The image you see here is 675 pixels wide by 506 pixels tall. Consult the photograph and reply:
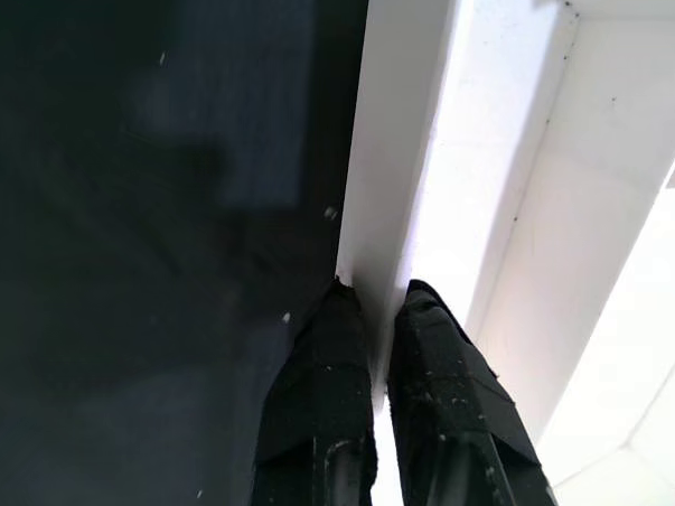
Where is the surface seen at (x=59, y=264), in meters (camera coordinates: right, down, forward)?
(-0.088, 0.004, 0.142)

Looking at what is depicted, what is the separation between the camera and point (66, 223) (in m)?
0.138

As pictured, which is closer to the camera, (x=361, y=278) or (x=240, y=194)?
(x=361, y=278)

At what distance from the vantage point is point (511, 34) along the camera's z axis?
144mm

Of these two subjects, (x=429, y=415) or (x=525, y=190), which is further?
(x=525, y=190)

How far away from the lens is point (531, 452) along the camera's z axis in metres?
0.062

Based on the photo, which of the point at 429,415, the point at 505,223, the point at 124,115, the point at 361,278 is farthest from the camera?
the point at 505,223

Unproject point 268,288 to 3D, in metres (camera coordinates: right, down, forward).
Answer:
(-0.027, 0.014, 0.175)

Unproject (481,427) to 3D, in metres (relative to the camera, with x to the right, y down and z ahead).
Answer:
(0.019, 0.023, 0.061)

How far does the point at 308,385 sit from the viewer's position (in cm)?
6.5

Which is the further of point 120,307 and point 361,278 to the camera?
point 120,307

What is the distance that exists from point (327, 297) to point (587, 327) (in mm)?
122

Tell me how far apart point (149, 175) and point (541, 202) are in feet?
0.464

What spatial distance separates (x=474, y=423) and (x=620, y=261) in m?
0.122

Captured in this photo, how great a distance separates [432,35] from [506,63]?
0.096m

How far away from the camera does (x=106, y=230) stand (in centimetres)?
14.3

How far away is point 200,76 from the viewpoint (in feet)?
0.440

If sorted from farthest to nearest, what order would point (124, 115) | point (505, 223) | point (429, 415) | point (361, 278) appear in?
point (505, 223) > point (124, 115) > point (361, 278) > point (429, 415)

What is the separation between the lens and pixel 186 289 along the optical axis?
0.535 feet

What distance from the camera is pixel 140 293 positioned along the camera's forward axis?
15.7 cm

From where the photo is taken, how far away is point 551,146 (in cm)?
16.9

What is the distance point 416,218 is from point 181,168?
95 millimetres
